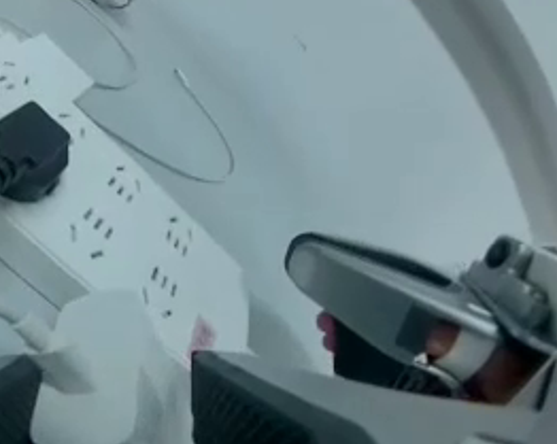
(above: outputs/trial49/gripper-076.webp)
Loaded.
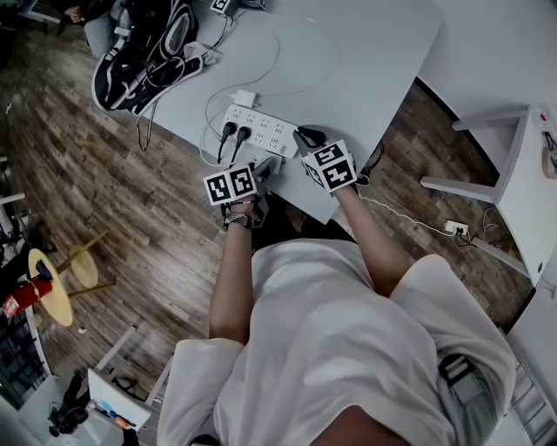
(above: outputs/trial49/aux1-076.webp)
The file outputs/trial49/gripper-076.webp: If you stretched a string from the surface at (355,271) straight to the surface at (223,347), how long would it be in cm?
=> 7.4
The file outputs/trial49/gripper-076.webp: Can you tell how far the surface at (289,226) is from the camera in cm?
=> 55.6
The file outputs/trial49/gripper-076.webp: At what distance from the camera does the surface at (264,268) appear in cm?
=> 36.6
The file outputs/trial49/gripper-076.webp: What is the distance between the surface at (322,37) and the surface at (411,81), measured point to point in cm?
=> 29.6
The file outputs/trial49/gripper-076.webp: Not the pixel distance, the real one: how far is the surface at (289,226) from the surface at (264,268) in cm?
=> 19.8
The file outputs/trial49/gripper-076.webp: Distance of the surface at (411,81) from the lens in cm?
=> 99.4
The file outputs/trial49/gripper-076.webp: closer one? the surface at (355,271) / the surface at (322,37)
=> surface at (355,271)
